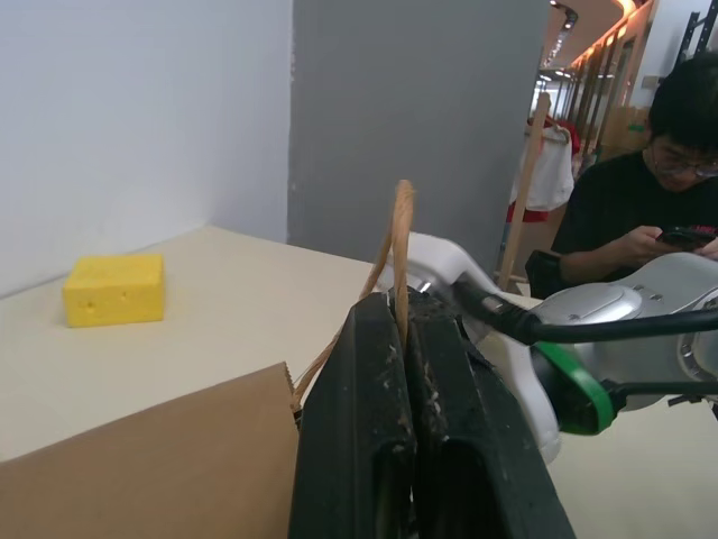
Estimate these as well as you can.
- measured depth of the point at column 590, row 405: 19 centimetres
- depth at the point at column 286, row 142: 101 centimetres
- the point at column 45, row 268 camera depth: 57 centimetres
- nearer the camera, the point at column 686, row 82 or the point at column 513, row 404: the point at column 513, row 404
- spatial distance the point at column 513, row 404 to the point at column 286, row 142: 101 centimetres
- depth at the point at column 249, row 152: 89 centimetres
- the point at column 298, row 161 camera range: 102 centimetres
